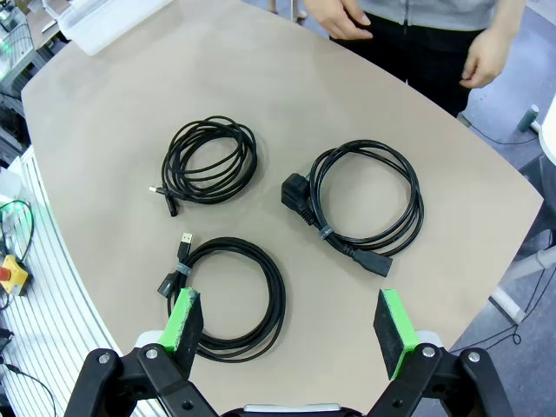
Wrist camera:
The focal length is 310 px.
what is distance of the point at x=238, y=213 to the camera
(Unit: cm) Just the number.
42.4
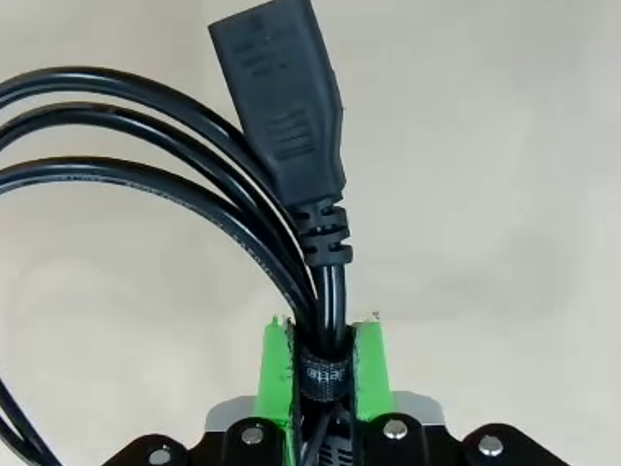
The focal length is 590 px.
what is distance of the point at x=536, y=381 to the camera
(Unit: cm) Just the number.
31.6
